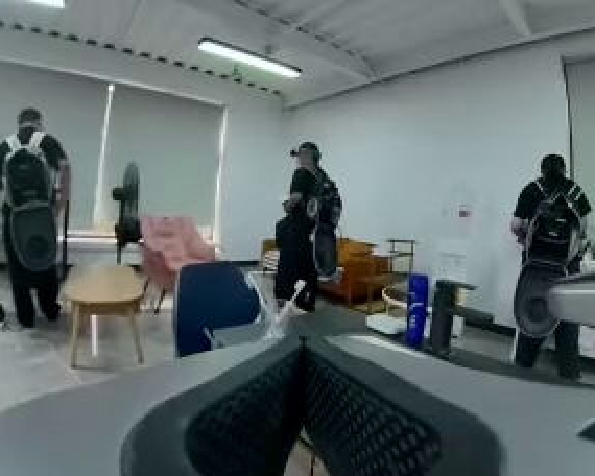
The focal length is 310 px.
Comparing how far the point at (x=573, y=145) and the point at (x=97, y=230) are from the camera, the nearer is the point at (x=573, y=145).
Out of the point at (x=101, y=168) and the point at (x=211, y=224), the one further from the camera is the point at (x=211, y=224).
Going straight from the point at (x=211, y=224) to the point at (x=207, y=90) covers 2.0 m.
